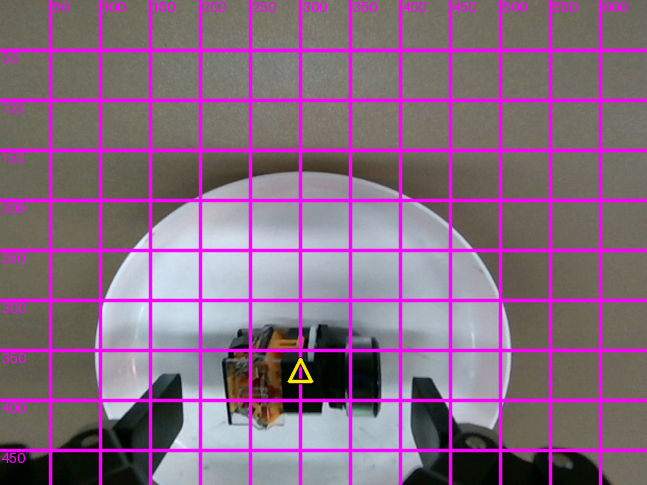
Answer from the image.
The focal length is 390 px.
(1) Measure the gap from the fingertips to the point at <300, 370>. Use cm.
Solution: 0.7 cm.
